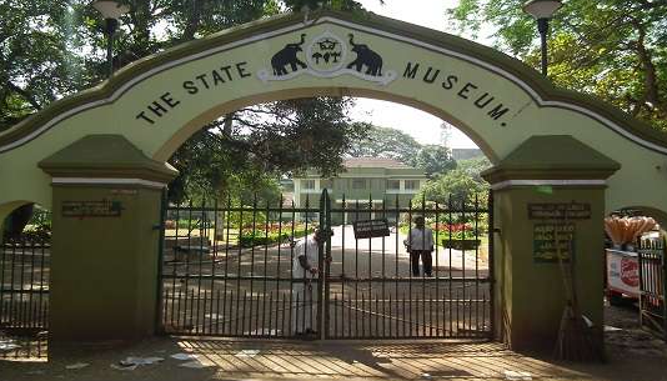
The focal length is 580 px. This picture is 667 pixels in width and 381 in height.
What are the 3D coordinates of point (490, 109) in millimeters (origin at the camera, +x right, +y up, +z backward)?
(2058, 1067, -7614)

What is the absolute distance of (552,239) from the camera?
7104mm

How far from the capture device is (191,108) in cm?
776

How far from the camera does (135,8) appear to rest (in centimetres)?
1530

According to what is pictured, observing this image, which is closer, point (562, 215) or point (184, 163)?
point (562, 215)

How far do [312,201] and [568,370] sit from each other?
54.9m

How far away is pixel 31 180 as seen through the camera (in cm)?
772

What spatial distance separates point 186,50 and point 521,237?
4.95 m

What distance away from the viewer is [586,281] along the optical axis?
277 inches

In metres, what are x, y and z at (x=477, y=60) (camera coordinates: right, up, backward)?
(1.89, 1.71, -7.61)

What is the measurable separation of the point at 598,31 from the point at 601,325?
9.94m

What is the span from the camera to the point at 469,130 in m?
7.76

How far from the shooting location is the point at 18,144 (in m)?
7.73

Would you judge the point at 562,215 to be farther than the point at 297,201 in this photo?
No

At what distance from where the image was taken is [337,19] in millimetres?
7662

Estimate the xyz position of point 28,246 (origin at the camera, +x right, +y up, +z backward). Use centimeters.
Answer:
(-433, -80, -817)

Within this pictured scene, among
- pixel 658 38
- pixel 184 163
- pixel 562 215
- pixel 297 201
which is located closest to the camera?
pixel 562 215

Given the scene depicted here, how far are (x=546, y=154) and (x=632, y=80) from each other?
13312 mm

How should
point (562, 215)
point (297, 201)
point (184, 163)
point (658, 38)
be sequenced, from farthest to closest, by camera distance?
point (297, 201) → point (184, 163) → point (658, 38) → point (562, 215)

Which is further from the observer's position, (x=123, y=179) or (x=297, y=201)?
(x=297, y=201)

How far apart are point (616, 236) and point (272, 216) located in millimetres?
36070

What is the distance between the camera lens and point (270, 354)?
7200mm

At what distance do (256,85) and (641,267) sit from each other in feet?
21.6
